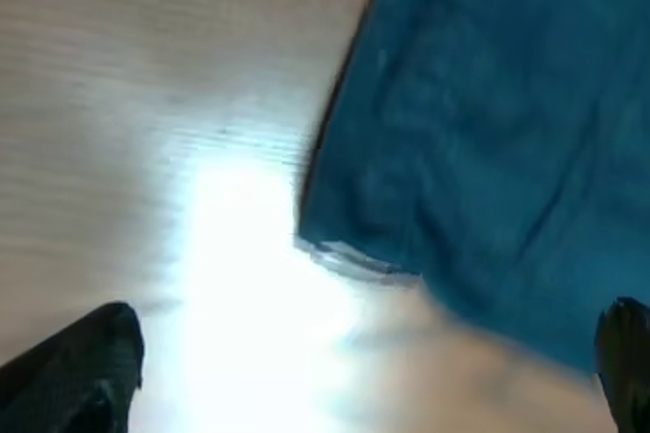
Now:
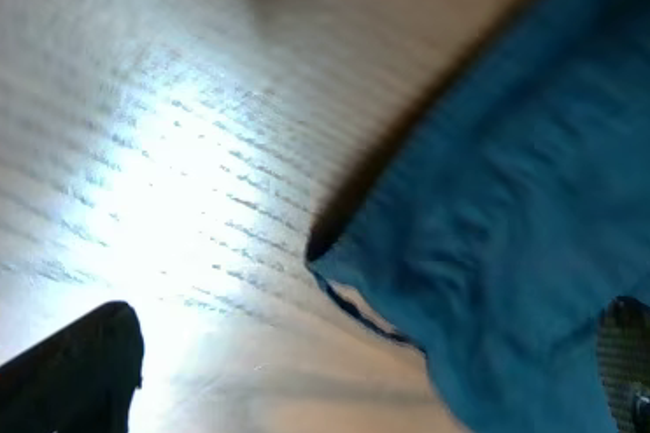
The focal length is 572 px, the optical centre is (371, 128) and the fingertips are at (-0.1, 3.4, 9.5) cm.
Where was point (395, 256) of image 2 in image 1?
[350, 211]
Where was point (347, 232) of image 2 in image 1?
[314, 202]
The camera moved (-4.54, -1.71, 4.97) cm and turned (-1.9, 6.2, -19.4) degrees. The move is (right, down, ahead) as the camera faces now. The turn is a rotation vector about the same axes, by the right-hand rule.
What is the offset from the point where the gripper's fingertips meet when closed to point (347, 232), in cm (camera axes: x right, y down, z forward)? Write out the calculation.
In image 1: (314, 202)
Lens distortion: small
Corrected for the turn = (314, 202) rotated by (1.9, -6.2, 19.4) degrees = (233, 150)
Shift in x = 233 − 347 = -114 px
Pixels from centre = 233 − 371 = -138 px
Depth = (focal length × move right − pixels from centre × move ahead) / shift = (572 × (-4.54) − (-138) × 4.97) / (-114) = (-2596.88 − (-685.86)) / (-114) = -1911.02 / (-114) = 16.8 cm
Right of the camera = (x − centre x) × depth / focal length = (347 − 371) × 16.8 / 572 = -0.7 cm
Down from the camera = (y − centre y) × depth / focal length = (232 − 128) × 16.8 / 572 = 3.1 cm
Offset = (right, down, depth) − fingertips = (-0.7, 3.1, 16.8) − (-0.1, 3.4, 9.5) = (-0.6, -0.3, 7.3) cm
Between the fingers? no
